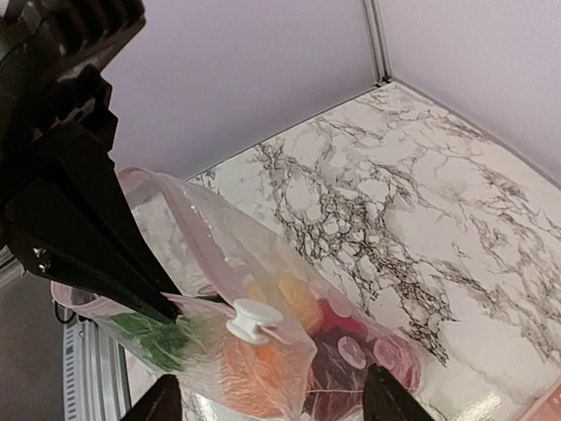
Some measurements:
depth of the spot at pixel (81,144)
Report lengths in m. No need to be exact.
0.11

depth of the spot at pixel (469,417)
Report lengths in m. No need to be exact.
0.27

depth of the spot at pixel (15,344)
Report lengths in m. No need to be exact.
0.52

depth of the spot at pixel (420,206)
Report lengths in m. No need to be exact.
0.48

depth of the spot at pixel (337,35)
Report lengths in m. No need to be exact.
0.70

